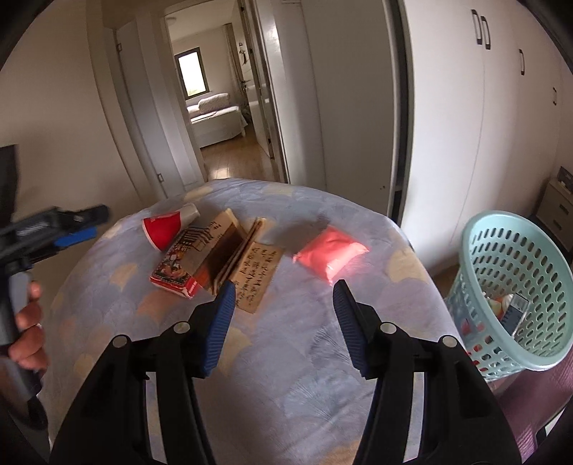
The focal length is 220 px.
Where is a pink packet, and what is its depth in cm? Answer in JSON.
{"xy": [330, 254], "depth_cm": 19.2}
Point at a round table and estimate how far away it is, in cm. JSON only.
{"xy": [297, 386], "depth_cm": 13.2}
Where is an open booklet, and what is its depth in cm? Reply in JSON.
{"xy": [247, 261], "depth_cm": 22.9}
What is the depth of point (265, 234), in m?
0.257
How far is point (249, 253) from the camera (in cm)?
23.7
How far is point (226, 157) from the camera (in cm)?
277.7
